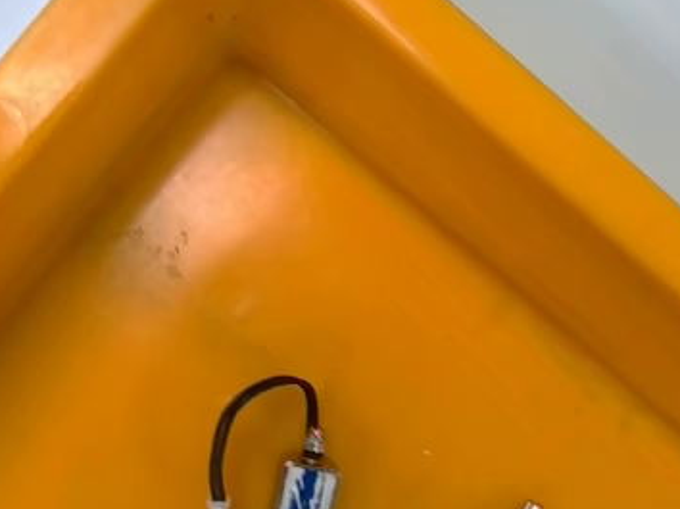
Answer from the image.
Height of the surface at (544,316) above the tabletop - 0.0 cm.
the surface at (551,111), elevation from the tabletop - 6.9 cm.
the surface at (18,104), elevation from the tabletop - 7.1 cm.
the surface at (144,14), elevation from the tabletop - 7.0 cm.
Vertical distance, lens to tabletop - 22.2 cm.
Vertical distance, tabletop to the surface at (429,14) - 6.9 cm.
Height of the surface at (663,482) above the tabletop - 0.0 cm.
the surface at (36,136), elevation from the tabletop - 7.0 cm.
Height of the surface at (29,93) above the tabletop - 7.1 cm.
